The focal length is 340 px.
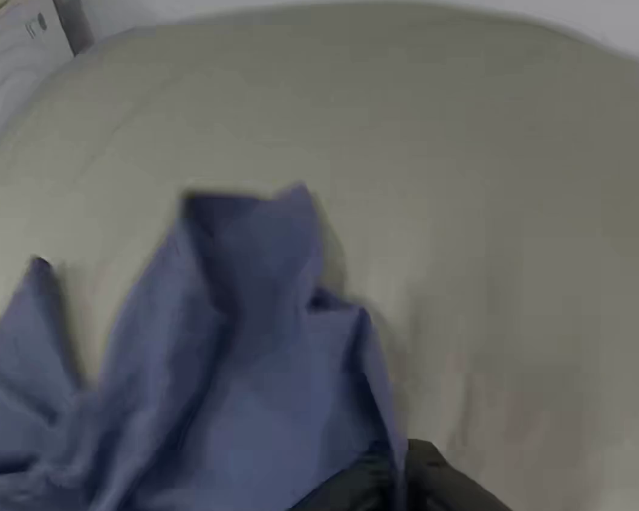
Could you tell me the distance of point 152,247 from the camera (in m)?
0.22

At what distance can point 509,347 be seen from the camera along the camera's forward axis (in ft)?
0.46

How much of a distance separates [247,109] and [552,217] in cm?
27.0

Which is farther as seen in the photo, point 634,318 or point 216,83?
point 216,83

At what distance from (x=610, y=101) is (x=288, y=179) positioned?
36.5 cm

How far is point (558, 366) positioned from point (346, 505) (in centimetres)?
12.5

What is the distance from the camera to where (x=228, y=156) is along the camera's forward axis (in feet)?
0.85

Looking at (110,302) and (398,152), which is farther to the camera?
(398,152)

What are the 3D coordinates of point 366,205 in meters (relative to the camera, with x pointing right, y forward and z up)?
(0.027, 0.204, 0.030)

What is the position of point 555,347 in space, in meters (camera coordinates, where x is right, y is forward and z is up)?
(0.113, 0.134, -0.043)

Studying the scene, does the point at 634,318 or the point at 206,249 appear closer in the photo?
the point at 634,318

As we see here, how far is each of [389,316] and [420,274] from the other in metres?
0.03

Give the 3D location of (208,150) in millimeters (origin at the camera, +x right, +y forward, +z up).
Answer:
(-93, 270, 85)

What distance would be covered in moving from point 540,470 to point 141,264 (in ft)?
0.81

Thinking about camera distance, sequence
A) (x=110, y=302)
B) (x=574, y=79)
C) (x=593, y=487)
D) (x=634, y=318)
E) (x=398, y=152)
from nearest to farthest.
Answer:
(x=593, y=487)
(x=634, y=318)
(x=110, y=302)
(x=398, y=152)
(x=574, y=79)

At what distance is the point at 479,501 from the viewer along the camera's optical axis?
59mm

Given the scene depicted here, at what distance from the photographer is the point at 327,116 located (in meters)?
0.27

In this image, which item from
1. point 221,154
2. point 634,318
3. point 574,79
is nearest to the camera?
point 634,318

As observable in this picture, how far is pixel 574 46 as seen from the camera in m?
0.39

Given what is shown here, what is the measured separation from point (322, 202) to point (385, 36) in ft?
1.07

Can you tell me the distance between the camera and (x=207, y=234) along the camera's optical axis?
214mm

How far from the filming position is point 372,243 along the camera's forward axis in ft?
0.61

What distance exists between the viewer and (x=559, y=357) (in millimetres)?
130
